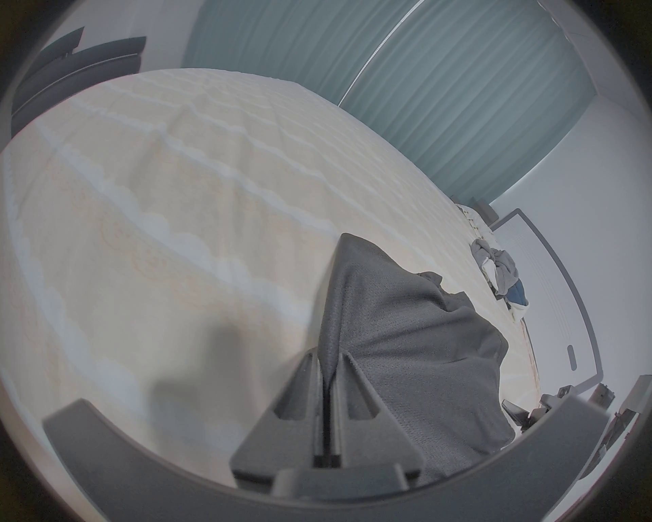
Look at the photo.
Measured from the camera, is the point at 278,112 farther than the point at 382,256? Yes.
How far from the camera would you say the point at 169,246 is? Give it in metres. 0.078 m.
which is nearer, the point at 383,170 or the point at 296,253 The point at 296,253.
